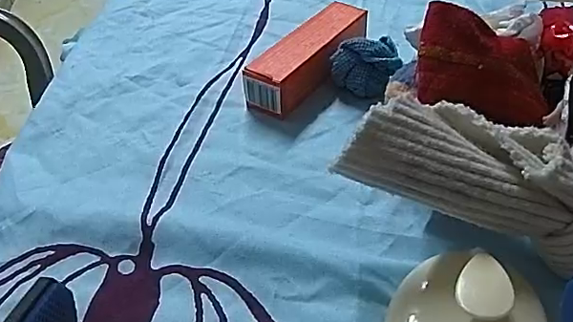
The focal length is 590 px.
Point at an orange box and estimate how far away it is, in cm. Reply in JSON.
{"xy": [304, 60], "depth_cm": 30.5}
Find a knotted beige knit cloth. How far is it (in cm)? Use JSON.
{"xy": [502, 184], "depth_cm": 20.3}
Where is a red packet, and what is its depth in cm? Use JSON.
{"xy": [565, 37], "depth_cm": 27.4}
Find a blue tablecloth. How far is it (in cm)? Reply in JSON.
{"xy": [216, 194], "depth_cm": 26.0}
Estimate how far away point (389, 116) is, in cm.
20.4
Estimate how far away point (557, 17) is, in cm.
28.5
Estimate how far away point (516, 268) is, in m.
0.23
